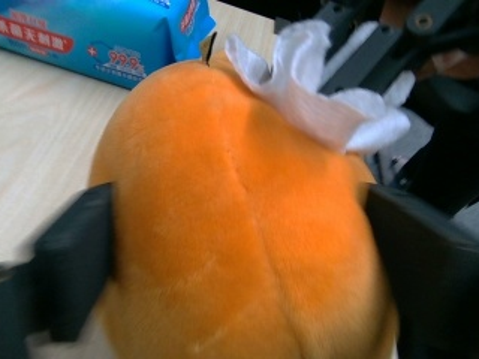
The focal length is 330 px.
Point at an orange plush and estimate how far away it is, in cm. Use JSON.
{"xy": [249, 280], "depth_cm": 7.2}
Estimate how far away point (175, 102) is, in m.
0.087
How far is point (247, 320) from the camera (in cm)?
7.0
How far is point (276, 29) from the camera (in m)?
0.388
